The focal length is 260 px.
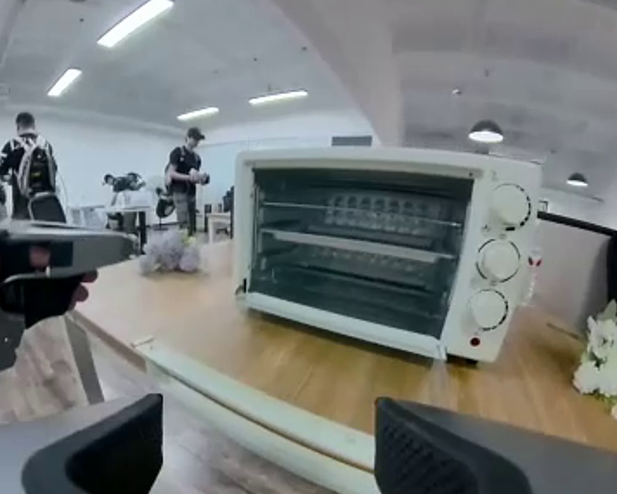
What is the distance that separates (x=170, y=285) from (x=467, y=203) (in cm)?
57.4

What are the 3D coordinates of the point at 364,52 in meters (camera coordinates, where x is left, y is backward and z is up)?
(-0.611, -2.386, 1.953)

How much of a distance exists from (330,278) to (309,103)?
5.757 m

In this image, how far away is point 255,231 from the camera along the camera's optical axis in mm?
432

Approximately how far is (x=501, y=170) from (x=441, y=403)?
272 millimetres

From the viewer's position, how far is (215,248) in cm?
95.7

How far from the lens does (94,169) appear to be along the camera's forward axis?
452.9cm

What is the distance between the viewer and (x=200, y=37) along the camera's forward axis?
348.7cm

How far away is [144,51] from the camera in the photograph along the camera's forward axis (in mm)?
3515

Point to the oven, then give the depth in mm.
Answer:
[387,266], 390 mm

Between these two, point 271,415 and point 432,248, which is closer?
point 271,415

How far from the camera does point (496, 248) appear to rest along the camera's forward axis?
284mm

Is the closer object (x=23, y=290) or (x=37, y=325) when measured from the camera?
(x=23, y=290)

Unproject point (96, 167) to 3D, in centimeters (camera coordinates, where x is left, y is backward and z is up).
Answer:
(452.6, -455.6, 188.0)

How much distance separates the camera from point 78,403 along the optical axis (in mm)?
823

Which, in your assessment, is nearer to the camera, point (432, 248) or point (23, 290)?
point (23, 290)

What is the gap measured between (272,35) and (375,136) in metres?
2.589

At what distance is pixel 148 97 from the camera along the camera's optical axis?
5.306m
